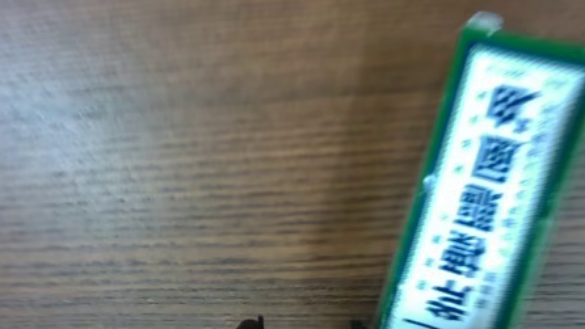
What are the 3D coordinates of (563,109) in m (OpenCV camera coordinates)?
(0.057, -0.012, 0.088)

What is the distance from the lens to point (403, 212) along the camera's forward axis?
0.12 meters

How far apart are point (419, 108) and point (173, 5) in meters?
0.08

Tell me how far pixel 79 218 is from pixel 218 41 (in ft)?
0.23

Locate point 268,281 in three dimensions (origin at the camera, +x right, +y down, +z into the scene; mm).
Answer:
(-7, 35, 126)

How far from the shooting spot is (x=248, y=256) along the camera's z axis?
12.7cm

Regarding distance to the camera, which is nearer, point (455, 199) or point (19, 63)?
point (455, 199)

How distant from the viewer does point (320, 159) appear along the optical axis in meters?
0.12

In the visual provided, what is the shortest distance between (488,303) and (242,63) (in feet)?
0.30

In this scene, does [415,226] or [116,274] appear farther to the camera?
[116,274]

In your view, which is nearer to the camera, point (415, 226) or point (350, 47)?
point (415, 226)

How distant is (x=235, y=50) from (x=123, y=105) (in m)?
0.04

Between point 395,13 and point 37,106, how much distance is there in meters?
0.11

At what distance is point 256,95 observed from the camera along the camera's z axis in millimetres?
125

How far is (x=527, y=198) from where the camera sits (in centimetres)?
9.1

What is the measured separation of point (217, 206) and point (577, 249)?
4.10 inches

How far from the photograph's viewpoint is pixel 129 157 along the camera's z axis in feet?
0.43

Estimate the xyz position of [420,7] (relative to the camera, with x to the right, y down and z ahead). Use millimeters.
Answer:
(36, -44, 119)

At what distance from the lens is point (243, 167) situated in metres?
0.13

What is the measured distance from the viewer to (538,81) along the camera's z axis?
0.293ft

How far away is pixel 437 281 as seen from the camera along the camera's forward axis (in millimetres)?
95
